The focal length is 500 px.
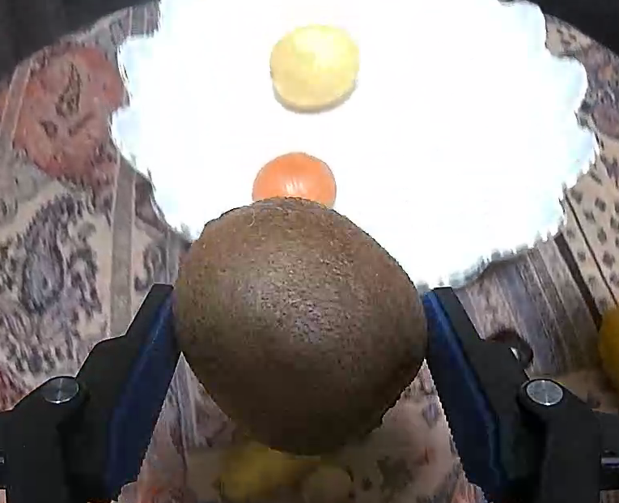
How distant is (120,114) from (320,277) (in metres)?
0.197

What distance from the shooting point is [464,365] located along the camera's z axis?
0.090 meters

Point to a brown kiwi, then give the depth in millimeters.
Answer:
(298, 321), 94 millimeters

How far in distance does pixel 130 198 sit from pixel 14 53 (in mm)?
275

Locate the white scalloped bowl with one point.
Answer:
(510, 135)

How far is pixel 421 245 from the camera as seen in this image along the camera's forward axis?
279 mm

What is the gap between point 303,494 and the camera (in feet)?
0.730

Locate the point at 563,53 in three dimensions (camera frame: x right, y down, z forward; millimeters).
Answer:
(226, -165, 371)

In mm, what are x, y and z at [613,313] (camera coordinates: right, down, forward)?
(166, 40, 236)

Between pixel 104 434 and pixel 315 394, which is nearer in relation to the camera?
pixel 104 434

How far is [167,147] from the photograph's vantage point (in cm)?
27.4

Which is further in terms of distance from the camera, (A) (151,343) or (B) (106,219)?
(B) (106,219)

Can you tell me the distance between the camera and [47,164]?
0.309 meters

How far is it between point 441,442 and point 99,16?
54.9 cm

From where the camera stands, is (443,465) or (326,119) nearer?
(443,465)

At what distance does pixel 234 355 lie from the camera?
9.5 centimetres

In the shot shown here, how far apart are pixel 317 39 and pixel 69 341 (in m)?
0.233

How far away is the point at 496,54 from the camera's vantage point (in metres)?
0.315

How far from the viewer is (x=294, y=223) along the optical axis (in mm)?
107
